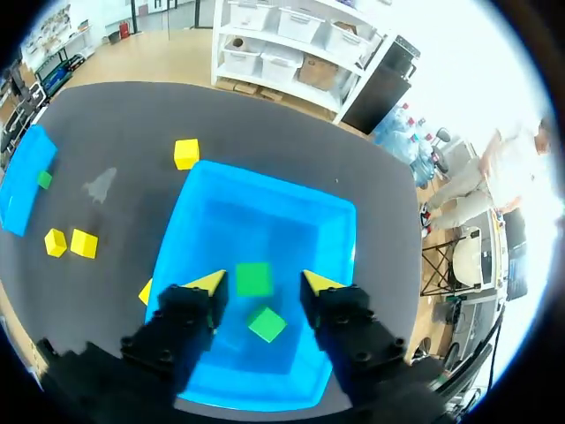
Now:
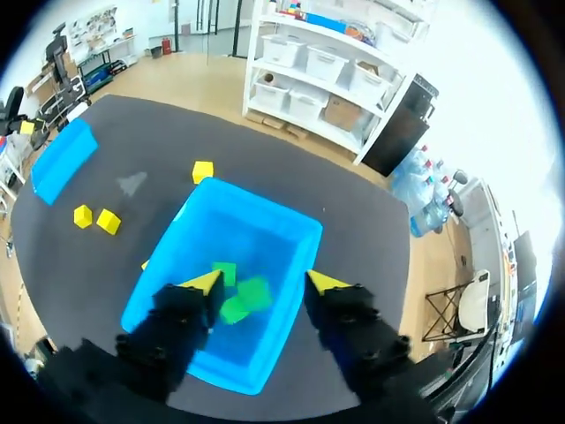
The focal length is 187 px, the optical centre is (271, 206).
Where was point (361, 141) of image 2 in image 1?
[339, 100]
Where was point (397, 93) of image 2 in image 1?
[377, 52]
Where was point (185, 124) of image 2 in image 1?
[155, 100]
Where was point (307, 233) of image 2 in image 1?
[336, 215]
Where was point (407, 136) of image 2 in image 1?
[388, 94]
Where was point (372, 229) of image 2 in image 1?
[386, 197]
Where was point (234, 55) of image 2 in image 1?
[196, 26]
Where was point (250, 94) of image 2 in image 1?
[218, 62]
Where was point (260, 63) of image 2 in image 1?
[228, 28]
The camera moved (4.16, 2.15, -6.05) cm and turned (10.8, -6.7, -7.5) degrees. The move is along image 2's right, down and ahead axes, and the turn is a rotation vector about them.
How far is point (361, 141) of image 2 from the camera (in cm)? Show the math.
Same point in image 1: (339, 100)
Lens distortion: too large to triangulate
Depth ≈ 141.6 cm
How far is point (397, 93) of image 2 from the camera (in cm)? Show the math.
Same point in image 1: (377, 52)
Lens distortion: too large to triangulate
Depth ≈ 85.9 cm
